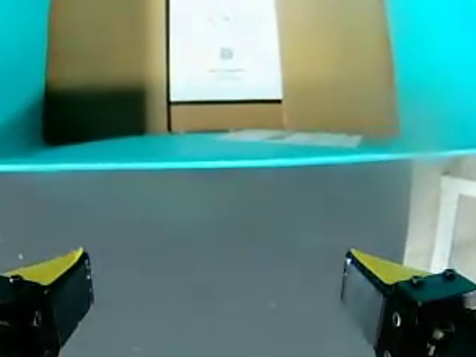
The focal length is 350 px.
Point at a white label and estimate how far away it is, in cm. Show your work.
Pixel: (224, 43)
Edges: (170, 29), (276, 27)
Size in the image = √((276 − 170)² + (29 − 27)²) = 106 px
Real size ≈ 11.1 cm
Distance from the camera = focal length × real size ÷ size in the image = 350 × 11.1 ÷ 106 = 36.7 cm
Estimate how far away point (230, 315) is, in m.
0.352
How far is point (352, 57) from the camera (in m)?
0.346
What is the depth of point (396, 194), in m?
0.352
